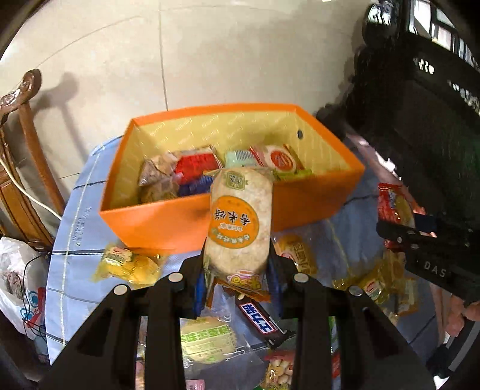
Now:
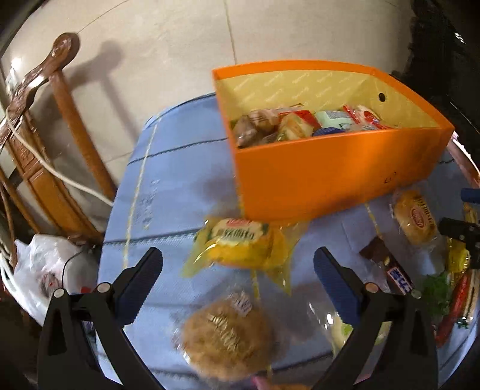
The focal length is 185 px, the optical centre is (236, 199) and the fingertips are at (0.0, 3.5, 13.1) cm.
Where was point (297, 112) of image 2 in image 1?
[200, 155]
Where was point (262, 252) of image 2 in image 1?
[129, 272]
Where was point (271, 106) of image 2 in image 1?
[183, 147]
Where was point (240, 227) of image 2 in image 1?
[118, 254]
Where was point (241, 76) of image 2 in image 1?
[156, 123]
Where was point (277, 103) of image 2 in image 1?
[188, 145]
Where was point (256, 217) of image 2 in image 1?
[135, 248]
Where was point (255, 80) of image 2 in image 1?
[167, 126]
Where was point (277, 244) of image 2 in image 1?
[139, 268]
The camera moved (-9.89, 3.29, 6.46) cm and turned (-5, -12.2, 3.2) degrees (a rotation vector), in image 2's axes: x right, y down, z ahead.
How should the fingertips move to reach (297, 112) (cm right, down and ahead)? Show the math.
Match in image 1: (200, 155)
Lens distortion: too large to triangulate
Estimated depth ≈ 26.1 cm
Right of the camera ≈ 9.8 cm
Down from the camera ≈ -14.0 cm
From the fingertips = (right, down, depth) − fingertips = (9.8, -14.0, 26.1) − (0.0, 3.5, 13.1) = (9.8, -17.5, 13.0) cm
Between the fingers? no
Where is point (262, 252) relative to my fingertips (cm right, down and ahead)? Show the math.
Match in image 1: (129, 272)
Lens distortion: too large to triangulate
Estimated depth ≈ 14.3 cm
Right of the camera ≈ 2.1 cm
Down from the camera ≈ 4.3 cm
From the fingertips = (right, down, depth) − fingertips = (2.1, 4.3, 14.3) − (0.0, 3.5, 13.1) = (2.1, 0.8, 1.2) cm
Between the fingers? maybe
